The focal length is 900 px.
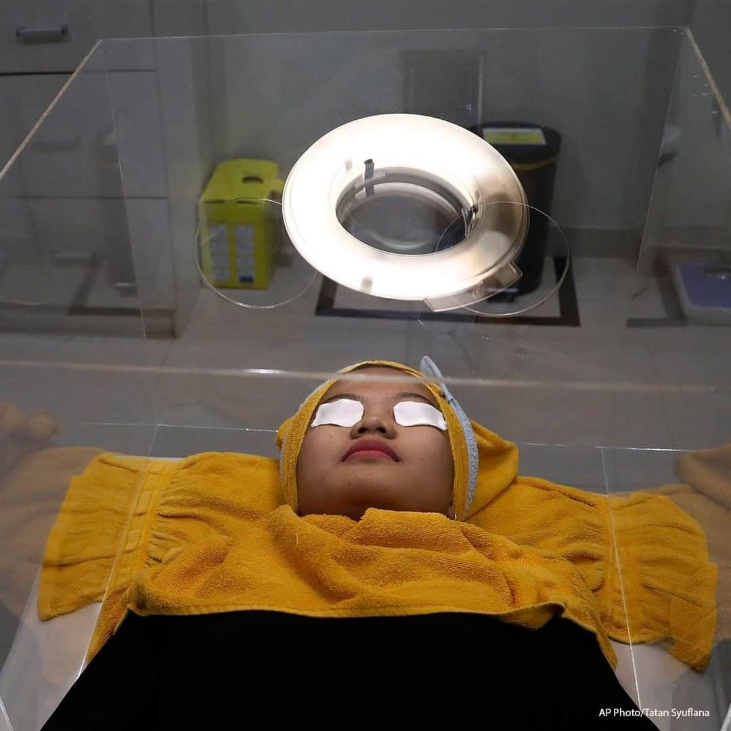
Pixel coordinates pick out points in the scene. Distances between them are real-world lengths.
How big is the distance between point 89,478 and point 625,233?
790mm

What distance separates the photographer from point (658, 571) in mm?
1121

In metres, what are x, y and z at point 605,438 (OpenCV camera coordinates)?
(0.31, 0.09, 1.17)

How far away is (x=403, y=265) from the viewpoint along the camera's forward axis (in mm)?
1172

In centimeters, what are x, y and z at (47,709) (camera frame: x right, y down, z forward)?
(-36, 39, 102)

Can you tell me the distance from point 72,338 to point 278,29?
2.55 feet

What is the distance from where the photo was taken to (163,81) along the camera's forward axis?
1.32 metres

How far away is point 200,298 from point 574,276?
1.66 feet

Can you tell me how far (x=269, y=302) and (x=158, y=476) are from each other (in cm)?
31

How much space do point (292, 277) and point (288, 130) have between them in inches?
10.1

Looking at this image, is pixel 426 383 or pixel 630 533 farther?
pixel 630 533

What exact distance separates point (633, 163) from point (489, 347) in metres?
0.37

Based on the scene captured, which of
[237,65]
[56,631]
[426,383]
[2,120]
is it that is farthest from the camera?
[2,120]

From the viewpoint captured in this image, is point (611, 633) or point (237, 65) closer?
point (611, 633)

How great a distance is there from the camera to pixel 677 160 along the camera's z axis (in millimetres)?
1212

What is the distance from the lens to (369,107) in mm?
1315

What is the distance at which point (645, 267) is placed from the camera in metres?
1.19

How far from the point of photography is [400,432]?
105cm

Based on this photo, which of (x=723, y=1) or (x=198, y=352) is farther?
(x=723, y=1)

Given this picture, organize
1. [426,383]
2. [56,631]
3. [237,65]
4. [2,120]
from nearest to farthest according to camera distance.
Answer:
1. [426,383]
2. [56,631]
3. [237,65]
4. [2,120]

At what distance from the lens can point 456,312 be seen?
45.0 inches

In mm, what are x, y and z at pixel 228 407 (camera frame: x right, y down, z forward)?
(-172, 52, 1130)

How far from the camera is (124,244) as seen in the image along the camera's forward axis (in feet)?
4.16
